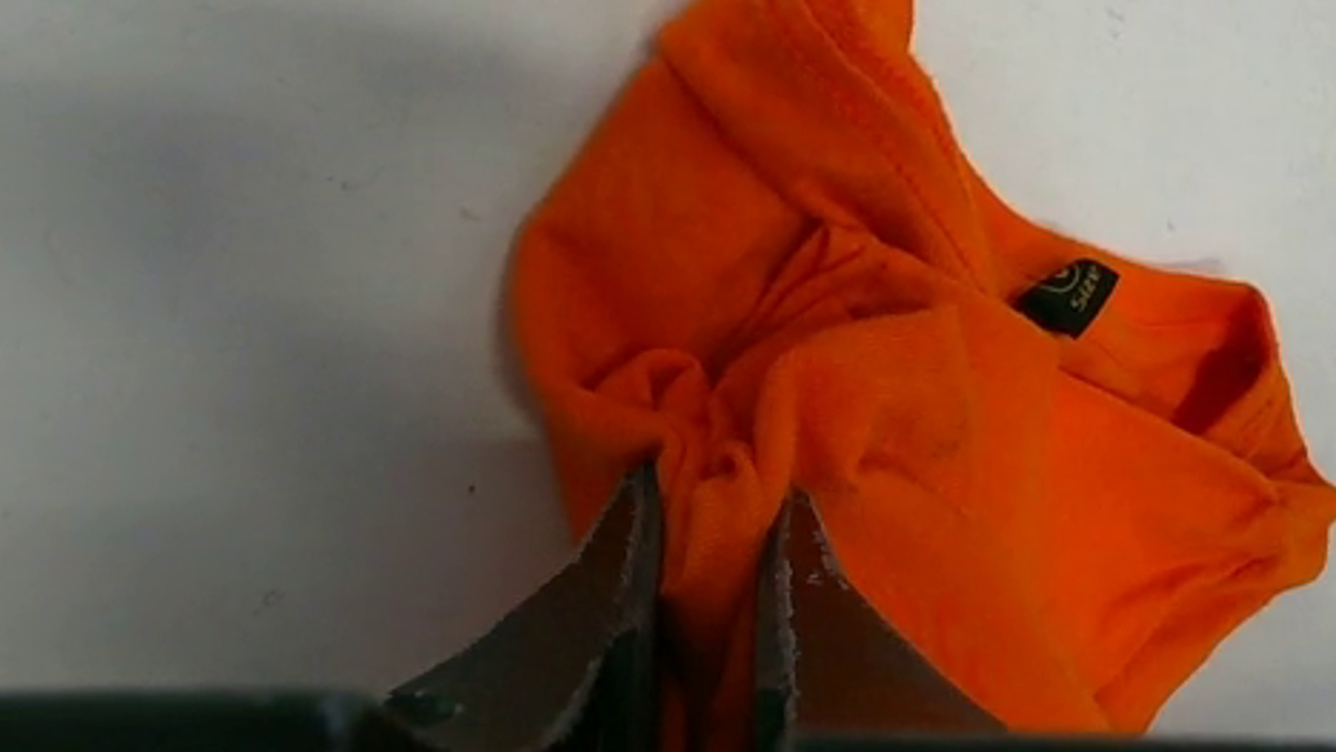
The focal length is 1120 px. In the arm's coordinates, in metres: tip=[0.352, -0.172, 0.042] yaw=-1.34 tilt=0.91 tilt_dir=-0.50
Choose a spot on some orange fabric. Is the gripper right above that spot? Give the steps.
Orange fabric: at (768, 287)
Going straight down, the gripper lands at: (609, 449)
Gap right in the picture: about 0.017 m
Gap up in the picture: about 0.026 m
Picture right, in the arm's axes = (cos(yaw), sin(yaw)) = (cos(-1.34), sin(-1.34)) = (0.229, -0.973)
Picture up, in the arm's axes = (-sin(yaw), cos(yaw)) = (0.973, 0.229)
Move = gap right * picture right + gap up * picture up = 0.017 * (0.229, -0.973) + 0.026 * (0.973, 0.229) = (0.029, -0.011) m
New position = tip + move = (0.352, -0.172) + (0.029, -0.011) = (0.381, -0.183) m
Length of the move = sqrt(0.029^2 + (-0.011)^2) = 0.031 m
Lined up (within 0.02 m)? 0.031 >= 0.02, so no
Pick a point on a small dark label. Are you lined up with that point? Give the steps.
Small dark label: at (1068, 301)
Going straight down, the gripper lands at: (609, 449)
Gap right in the picture: about 0.088 m
Gap up in the picture: about 0.015 m
Picture right, in the arm's axes = (cos(yaw), sin(yaw)) = (cos(-1.34), sin(-1.34)) = (0.229, -0.973)
Picture up, in the arm's axes = (-sin(yaw), cos(yaw)) = (0.973, 0.229)
Move = gap right * picture right + gap up * picture up = 0.088 * (0.229, -0.973) + 0.015 * (0.973, 0.229) = (0.035, -0.082) m
New position = tip + move = (0.352, -0.172) + (0.035, -0.082) = (0.387, -0.254) m
Length of the move = sqrt(0.035^2 + (-0.082)^2) = 0.089 m
Lined up (within 0.02 m)? 0.089 >= 0.02, so no
